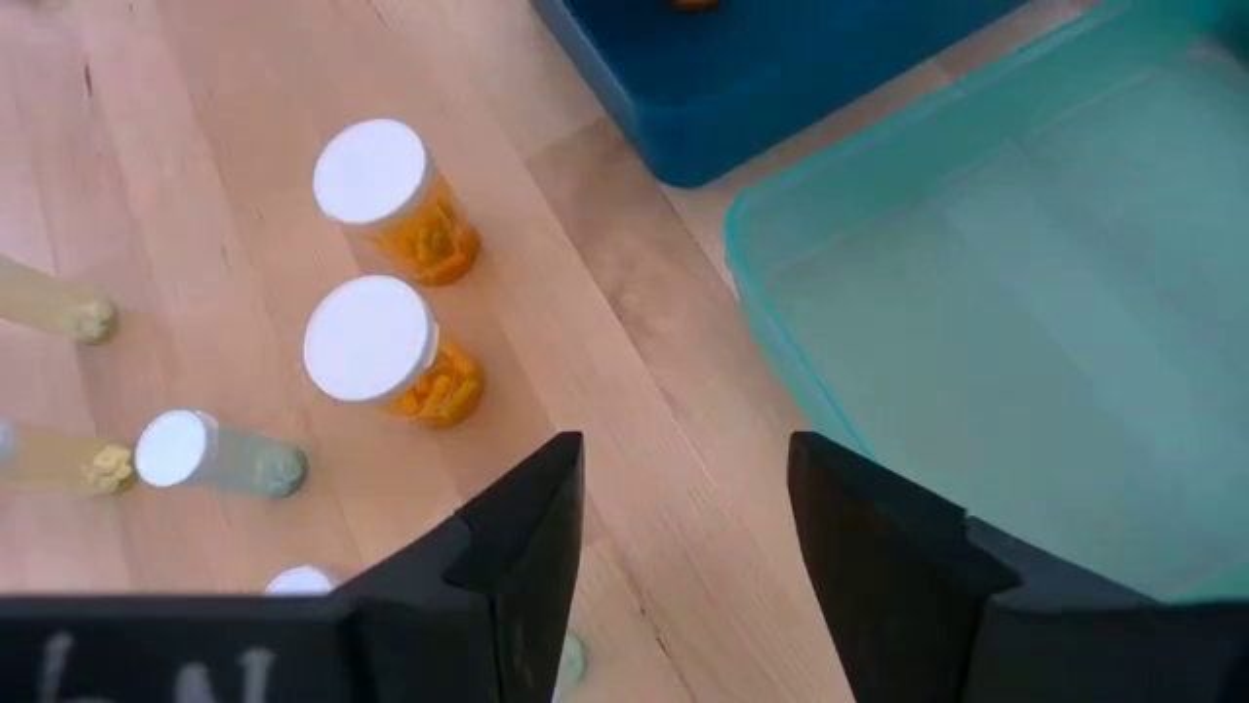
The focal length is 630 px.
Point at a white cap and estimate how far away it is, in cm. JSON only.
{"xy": [371, 338], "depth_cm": 20.3}
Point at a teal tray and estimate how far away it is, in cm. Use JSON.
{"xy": [990, 262], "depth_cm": 25.1}
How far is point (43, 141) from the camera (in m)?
0.341
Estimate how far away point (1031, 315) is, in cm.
24.3
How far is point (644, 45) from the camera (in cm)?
30.7
